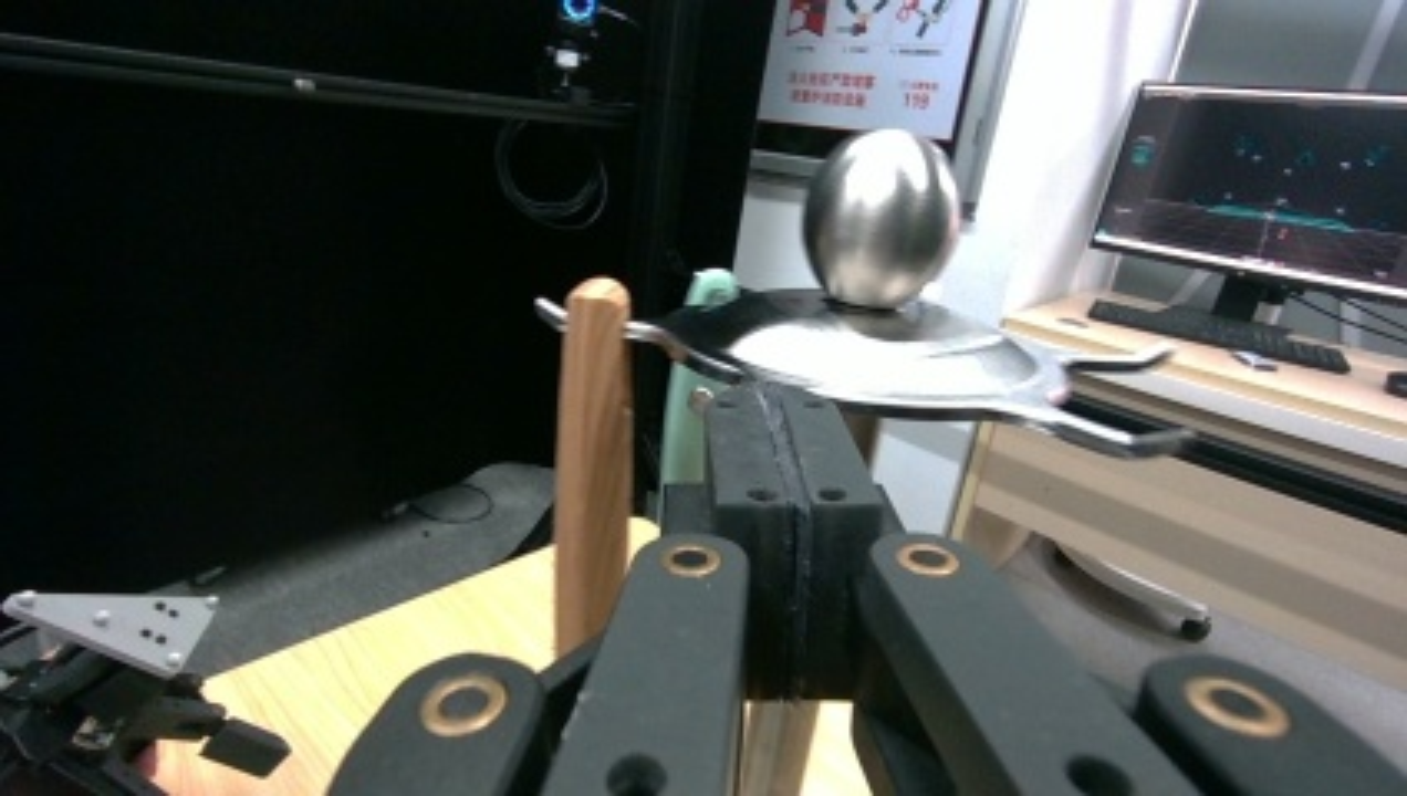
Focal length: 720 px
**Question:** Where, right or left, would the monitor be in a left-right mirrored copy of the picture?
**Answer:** Left.

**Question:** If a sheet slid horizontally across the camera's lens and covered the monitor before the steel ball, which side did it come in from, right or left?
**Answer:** Right.

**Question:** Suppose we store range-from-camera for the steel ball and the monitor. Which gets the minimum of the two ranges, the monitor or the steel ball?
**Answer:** The steel ball.

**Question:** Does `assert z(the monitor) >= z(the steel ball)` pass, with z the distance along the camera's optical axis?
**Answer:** Yes.

